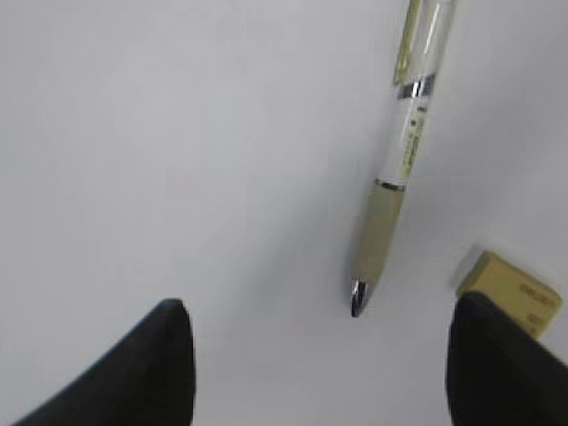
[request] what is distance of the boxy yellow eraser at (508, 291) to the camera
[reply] ~22.1 cm
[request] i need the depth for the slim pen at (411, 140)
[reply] ~21.0 cm
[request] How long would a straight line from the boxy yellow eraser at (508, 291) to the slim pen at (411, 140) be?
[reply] ~6.6 cm
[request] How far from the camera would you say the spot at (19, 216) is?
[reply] ~23.5 cm
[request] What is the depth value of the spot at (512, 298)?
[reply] ~22.1 cm
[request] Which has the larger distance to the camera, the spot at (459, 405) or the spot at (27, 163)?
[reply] The spot at (27, 163)
